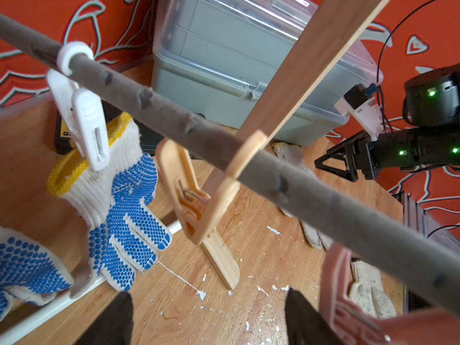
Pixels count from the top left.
Q1. Could the gripper sweep through the whole left half of the photo and hit the blue-dotted glove at pixel (110, 194)?
A1. yes

Q2. Rebuilding this photo as paper cutout layers, should the blue-dotted glove at pixel (110, 194) be placed behind the white clip at pixel (77, 102)?
A2. yes

Q3. To push the white clip at pixel (77, 102) off the nearer of the photo's left and right edges, which side of it do I poke, right or left?
A3. right

Q4. Which side of the gripper, from the camera's view, would an incorrect description put the blue-dotted glove at pixel (110, 194) on, right or left?
A4. right

Q5. Which of the white clip at pixel (77, 102) or the blue-dotted glove at pixel (110, 194) would a ball rolled straight from the camera at constant speed take longer to hit, if aimed at each in turn?
A5. the blue-dotted glove

